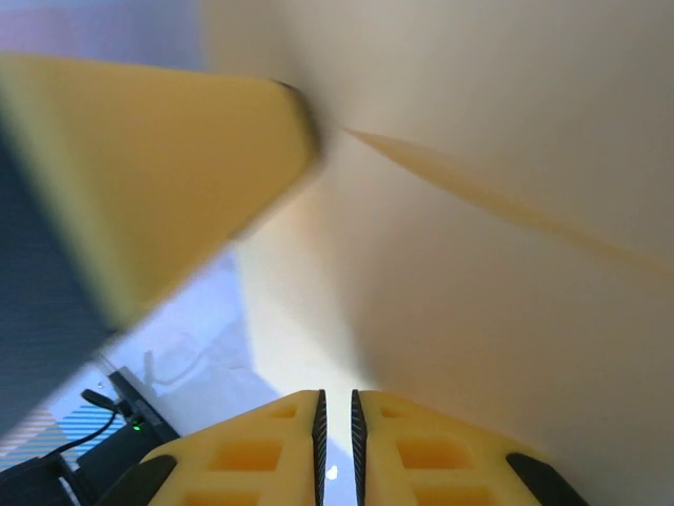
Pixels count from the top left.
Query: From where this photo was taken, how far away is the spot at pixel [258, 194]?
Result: 6.2cm.
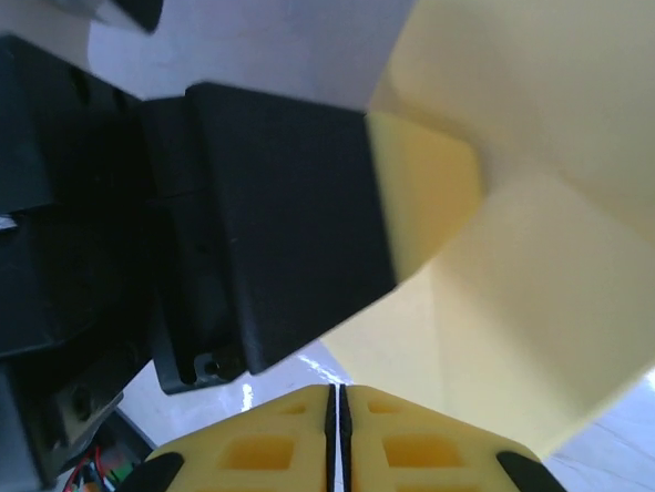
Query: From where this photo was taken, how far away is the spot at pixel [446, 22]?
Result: 10.8cm.
